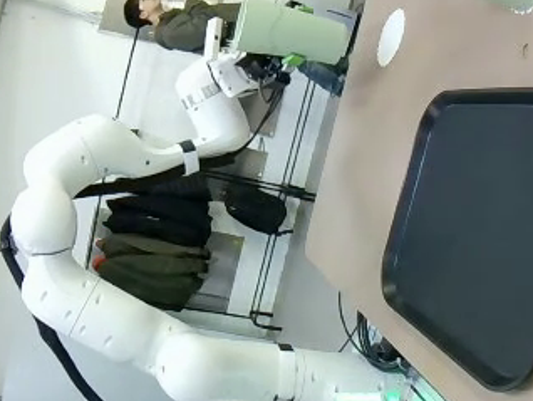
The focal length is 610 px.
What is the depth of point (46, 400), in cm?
411.3
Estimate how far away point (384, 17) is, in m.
0.954
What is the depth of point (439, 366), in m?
0.607
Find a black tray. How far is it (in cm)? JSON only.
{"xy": [488, 229], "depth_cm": 56.8}
